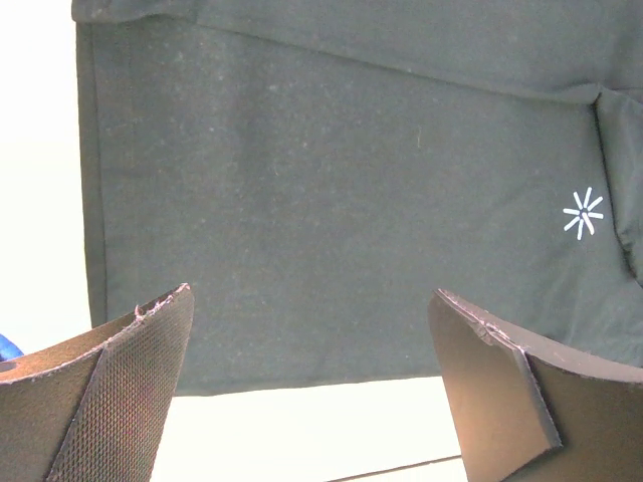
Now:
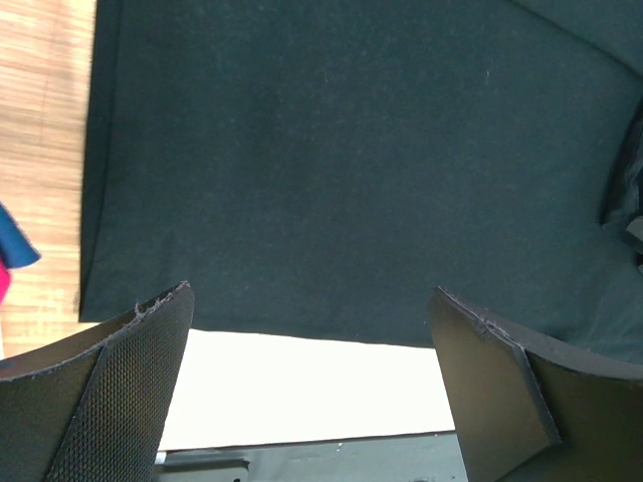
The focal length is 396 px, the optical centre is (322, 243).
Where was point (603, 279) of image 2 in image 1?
[571, 289]
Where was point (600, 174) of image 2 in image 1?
[544, 199]
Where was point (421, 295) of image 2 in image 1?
[398, 333]
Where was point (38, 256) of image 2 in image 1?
hidden
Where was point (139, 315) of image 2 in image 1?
on the gripper
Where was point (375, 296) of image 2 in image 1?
[355, 342]
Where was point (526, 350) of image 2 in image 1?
on the gripper
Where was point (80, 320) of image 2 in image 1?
hidden
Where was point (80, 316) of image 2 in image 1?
hidden
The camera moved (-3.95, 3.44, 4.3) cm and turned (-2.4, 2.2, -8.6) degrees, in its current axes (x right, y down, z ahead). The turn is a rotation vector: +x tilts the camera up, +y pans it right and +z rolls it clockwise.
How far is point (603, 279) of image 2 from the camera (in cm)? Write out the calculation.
In image 1: (571, 289)
Lens distortion: small
Without the rotation = (571, 289) rotated by (2.4, -2.2, 8.6) degrees = (541, 306)
Shift in x = 541 - 603 = -62 px
Pixels from centre = 541 - 322 = 219 px
Depth = (focal length × move right - pixels from centre × move ahead) / shift = (396 × (-3.95) - 219 × 4.3) / (-62) = (-1564.2 - 941.7) / (-62) = -2505.9 / (-62) = 40.4 cm
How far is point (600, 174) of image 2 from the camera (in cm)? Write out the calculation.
In image 1: (544, 199)
Lens distortion: small
Without the rotation = (544, 199) rotated by (2.4, -2.2, 8.6) degrees = (530, 215)
Shift in x = 530 - 600 = -70 px
Pixels from centre = 530 - 322 = 208 px
Depth = (focal length × move right - pixels from centre × move ahead) / shift = (396 × (-3.95) - 208 × 4.3) / (-70) = (-1564.2 - 894.4) / (-70) = -2458.6 / (-70) = 35.1 cm
